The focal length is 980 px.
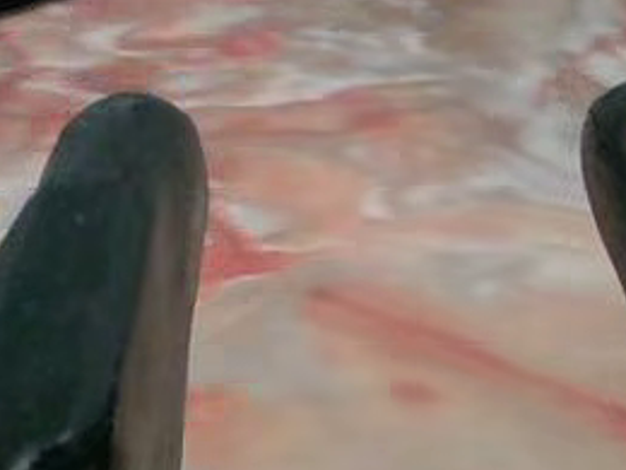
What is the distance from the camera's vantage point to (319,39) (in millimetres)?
528

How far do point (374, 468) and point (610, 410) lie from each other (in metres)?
0.07

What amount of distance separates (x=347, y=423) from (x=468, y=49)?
0.934 ft

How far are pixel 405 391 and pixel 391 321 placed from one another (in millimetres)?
32

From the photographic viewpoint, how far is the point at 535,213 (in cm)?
36.6

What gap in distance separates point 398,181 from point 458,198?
0.086ft

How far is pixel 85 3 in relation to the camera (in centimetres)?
61.4

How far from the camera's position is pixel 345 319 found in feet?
1.03

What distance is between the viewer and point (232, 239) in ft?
1.18

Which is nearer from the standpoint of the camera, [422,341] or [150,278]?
[150,278]

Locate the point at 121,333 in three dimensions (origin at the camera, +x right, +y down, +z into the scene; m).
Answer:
(-0.012, 0.006, 0.062)

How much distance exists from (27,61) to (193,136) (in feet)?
1.51

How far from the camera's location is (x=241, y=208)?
37.8 cm

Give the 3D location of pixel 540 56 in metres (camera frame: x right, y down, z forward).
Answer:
(0.117, -0.091, 0.494)

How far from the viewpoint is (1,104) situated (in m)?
0.48

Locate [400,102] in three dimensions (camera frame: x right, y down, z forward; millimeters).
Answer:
(42, -62, 453)

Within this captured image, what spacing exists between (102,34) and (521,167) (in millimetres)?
277

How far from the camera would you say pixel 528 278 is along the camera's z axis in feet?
1.08

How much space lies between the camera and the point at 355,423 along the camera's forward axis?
27.6cm
